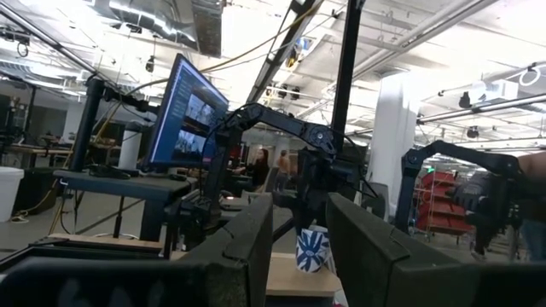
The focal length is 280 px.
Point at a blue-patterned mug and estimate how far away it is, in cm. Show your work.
Position in the image: (311, 250)
Edge pixels: (313, 225), (313, 272)
Apparent size = 272 - 225 = 47 px
True size: about 11.3 cm
Distance = focal length * true size / apparent size = 280 * 11.3 / 47 = 67.3 cm
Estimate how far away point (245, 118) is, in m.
0.736
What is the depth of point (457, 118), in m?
4.530
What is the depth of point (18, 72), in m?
4.340
